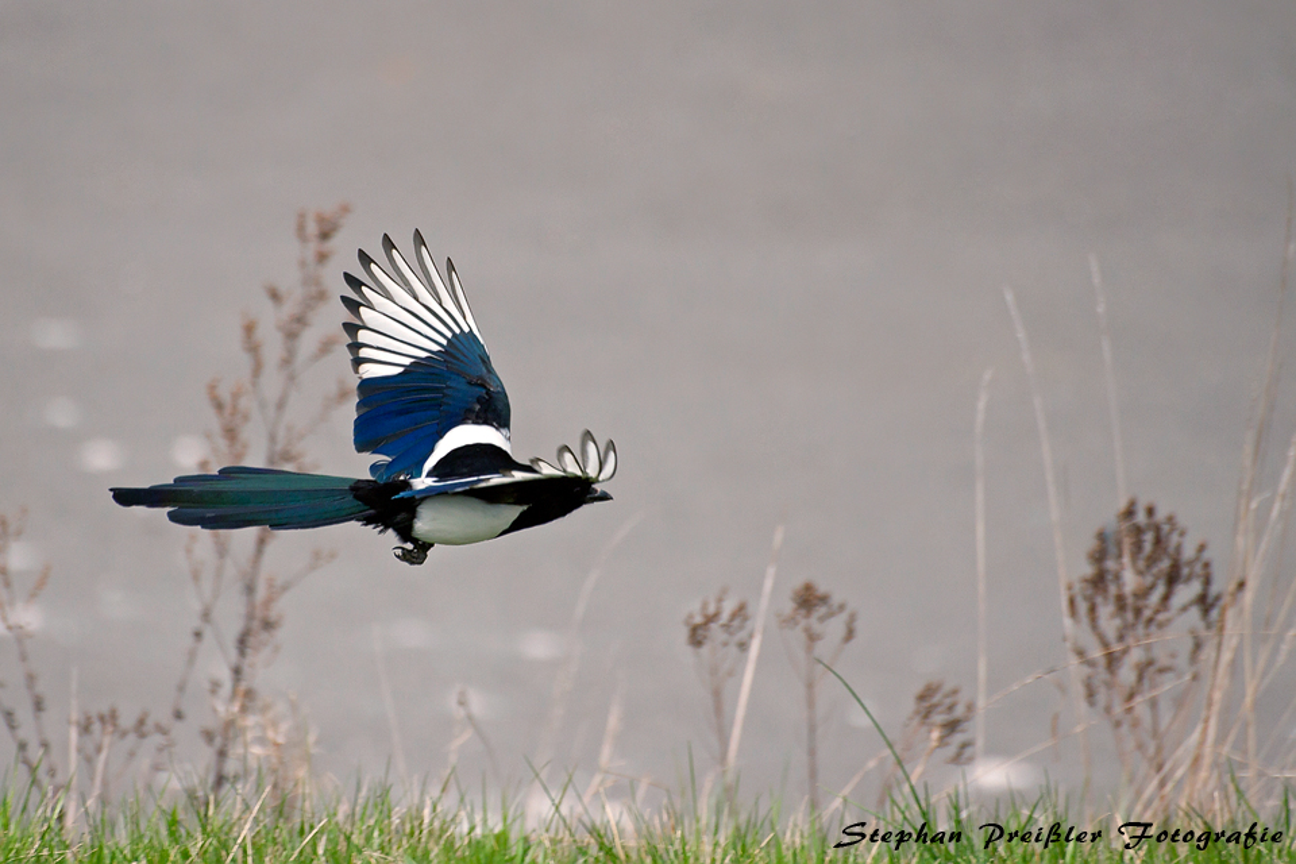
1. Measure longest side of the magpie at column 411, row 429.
0.45 m.
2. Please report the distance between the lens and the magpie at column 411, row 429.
1.79 m.
